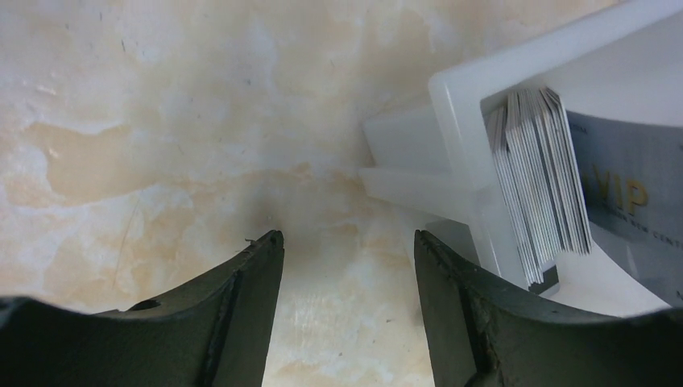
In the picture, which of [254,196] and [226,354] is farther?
[254,196]

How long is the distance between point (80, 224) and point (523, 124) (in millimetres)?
165

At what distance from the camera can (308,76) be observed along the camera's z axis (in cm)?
15.1

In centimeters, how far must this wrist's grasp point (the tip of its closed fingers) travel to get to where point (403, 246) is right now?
4.1

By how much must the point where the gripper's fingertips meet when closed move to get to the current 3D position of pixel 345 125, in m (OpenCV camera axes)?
(-0.001, -0.050, 0.010)

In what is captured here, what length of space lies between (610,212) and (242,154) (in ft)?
0.474

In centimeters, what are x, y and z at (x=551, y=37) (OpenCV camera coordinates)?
(5.7, -4.4, 9.6)

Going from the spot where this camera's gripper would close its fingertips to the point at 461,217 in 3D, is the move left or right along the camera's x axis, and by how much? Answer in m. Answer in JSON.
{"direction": "right", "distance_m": 0.033}

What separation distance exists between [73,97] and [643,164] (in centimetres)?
19.4

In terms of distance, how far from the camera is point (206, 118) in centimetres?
13.8

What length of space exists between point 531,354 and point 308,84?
0.129m

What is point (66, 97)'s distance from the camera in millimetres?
121

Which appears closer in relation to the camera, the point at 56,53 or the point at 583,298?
the point at 56,53

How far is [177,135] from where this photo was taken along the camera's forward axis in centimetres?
13.5

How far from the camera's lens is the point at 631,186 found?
11.6 centimetres

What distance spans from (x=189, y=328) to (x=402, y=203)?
88mm

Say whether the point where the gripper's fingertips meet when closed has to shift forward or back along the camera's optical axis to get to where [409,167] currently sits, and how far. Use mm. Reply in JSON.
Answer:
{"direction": "back", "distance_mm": 21}

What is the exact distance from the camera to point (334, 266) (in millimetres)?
165

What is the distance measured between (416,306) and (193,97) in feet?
0.479

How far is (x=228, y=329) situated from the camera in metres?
0.083

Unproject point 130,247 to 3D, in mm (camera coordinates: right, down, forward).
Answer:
(-83, 21, 133)

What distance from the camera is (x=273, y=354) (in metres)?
0.158

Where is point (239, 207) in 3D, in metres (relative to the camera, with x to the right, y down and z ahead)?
(-0.045, 0.006, 0.146)

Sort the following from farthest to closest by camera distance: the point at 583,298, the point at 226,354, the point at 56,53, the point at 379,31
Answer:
the point at 583,298 → the point at 379,31 → the point at 56,53 → the point at 226,354

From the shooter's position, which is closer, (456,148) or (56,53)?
(456,148)

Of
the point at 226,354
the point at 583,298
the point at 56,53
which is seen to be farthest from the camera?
the point at 583,298

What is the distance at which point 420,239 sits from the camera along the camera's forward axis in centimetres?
13.9
